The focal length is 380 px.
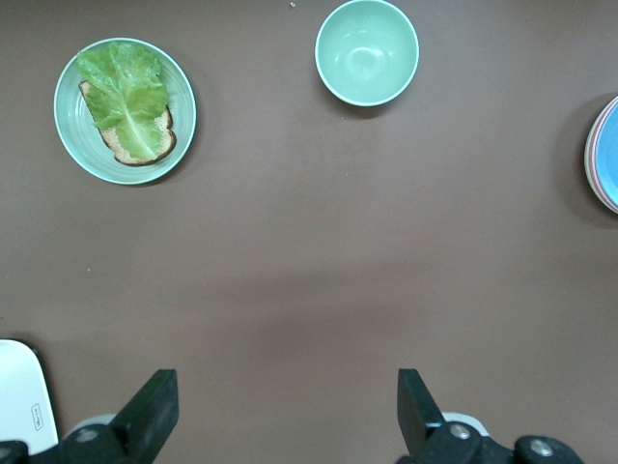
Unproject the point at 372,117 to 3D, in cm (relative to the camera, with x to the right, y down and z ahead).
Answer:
(8.7, -17.2, 54.1)

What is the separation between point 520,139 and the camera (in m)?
0.543

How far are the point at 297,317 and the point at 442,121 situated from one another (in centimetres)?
36.1

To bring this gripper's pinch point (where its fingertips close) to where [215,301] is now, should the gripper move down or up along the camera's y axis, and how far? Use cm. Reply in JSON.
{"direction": "down", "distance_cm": 3.7}

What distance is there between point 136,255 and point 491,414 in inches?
23.91

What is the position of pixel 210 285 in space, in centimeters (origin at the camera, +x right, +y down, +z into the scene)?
(-15.5, 7.5, 56.9)

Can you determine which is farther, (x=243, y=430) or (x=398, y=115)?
(x=243, y=430)

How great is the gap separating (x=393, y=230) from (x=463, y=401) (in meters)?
0.295

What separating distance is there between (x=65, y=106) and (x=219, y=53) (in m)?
0.235

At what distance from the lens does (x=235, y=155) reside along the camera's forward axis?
1.798 feet

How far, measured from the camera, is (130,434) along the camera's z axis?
115 millimetres

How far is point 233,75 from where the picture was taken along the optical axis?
0.536 metres

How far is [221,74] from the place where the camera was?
53.6cm

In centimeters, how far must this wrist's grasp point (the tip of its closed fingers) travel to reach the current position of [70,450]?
8.5

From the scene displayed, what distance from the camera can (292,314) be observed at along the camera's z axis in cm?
57.2

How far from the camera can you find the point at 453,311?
57.1 centimetres

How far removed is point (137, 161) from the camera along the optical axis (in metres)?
0.530

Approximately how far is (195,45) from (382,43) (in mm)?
266

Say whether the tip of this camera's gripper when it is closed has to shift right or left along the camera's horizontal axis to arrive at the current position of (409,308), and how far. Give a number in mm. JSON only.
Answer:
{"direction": "right", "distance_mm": 160}

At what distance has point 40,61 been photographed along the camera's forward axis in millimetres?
536

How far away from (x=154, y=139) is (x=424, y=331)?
0.488m

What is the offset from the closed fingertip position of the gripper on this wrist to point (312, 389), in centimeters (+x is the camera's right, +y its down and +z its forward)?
(1.1, 17.8, 42.2)

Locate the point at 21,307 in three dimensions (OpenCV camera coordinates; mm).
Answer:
(-451, 111, 576)

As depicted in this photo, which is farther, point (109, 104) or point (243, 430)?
point (243, 430)
